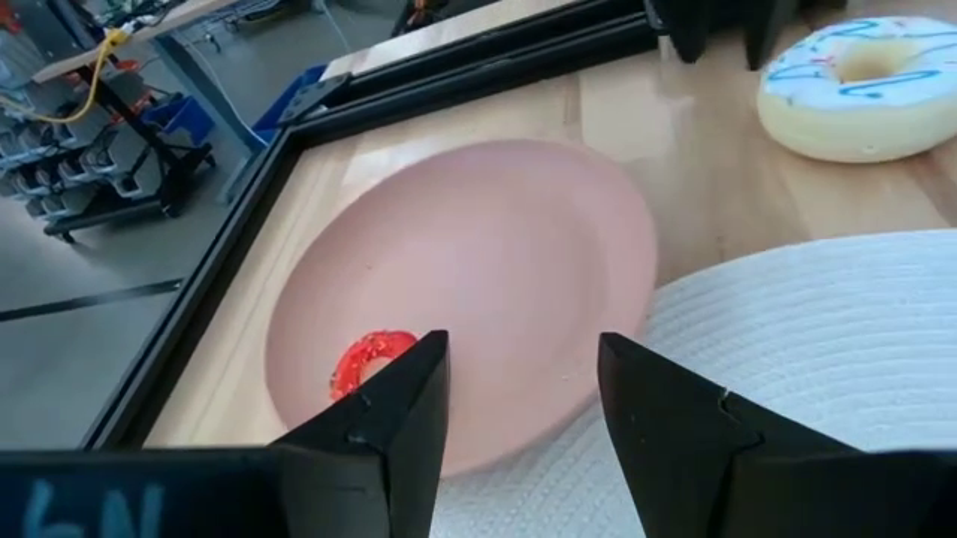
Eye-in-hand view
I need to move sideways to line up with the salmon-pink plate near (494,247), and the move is 0.2 in left.
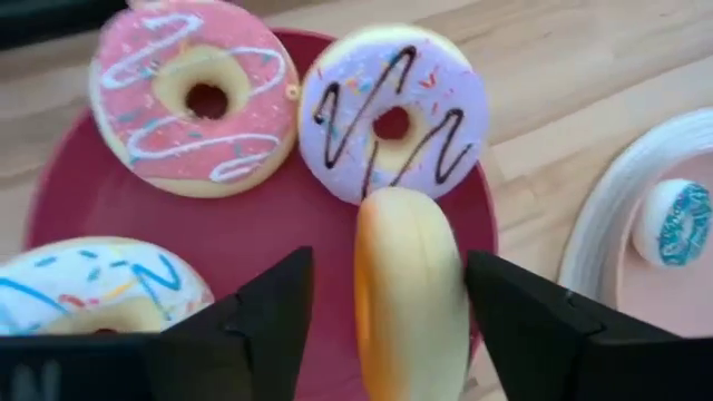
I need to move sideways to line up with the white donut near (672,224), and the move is 5.9 in right.
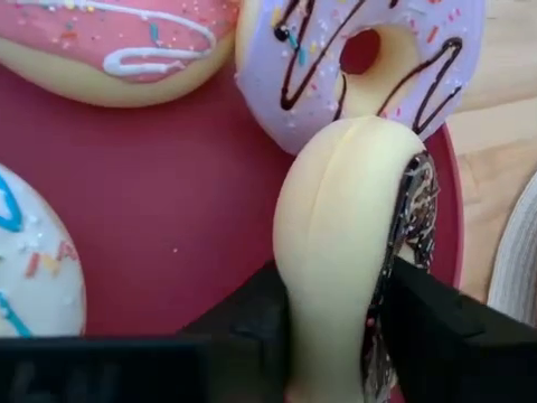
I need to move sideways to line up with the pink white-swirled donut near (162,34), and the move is 1.9 in left.
